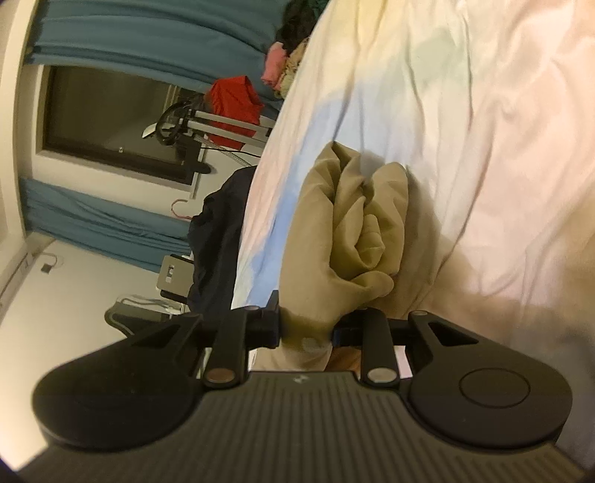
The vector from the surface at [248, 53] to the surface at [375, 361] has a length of 67.0 inches.
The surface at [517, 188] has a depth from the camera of 4.4 inches.
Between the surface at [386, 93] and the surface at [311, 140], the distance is 6.2 inches.
